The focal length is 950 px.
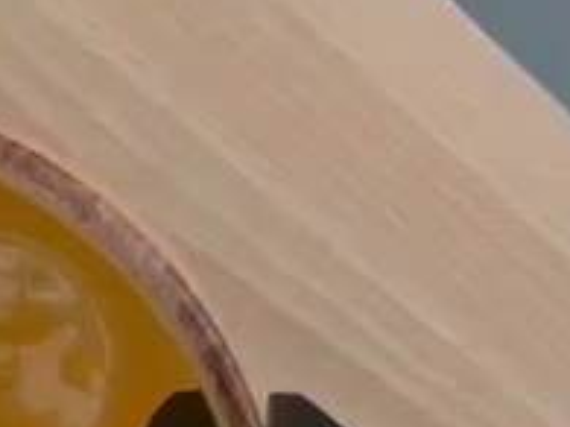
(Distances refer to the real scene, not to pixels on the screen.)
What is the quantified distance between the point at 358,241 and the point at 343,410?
4.3 cm

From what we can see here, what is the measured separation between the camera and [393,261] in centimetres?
24.8

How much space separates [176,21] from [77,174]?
0.05m

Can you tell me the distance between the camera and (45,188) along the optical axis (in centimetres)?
8.5

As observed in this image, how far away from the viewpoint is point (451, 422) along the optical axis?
0.814ft

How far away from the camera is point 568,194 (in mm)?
258

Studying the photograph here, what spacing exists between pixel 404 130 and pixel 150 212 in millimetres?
68

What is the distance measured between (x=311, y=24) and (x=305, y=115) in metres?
0.02

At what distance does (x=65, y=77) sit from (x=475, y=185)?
0.354 ft

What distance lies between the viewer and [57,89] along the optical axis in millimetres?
233

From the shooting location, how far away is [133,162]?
9.26 inches

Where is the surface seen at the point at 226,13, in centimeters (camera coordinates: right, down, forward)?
(-1.5, -5.0, 24.2)

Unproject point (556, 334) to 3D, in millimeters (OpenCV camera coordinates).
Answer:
(70, 32, 256)

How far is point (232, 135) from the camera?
241 mm

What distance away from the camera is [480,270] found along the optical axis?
25.3 cm

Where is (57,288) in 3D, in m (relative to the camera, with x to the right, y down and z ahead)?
(-0.037, 0.012, 0.150)

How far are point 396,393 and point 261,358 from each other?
0.04m

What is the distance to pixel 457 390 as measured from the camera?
0.817 feet
